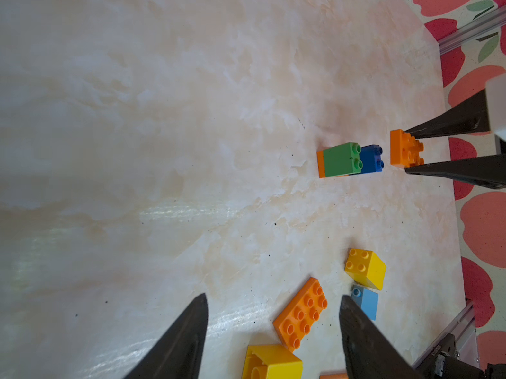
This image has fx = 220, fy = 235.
1. From the camera's own point of view, is the green lego brick seen at (341, 157) toward its right or left?
right
2. Taking the top-left corner as the origin, which would have the minimum y pixel coordinate, the orange brick seen at (302, 311) or the green lego brick seen at (341, 157)?
the green lego brick
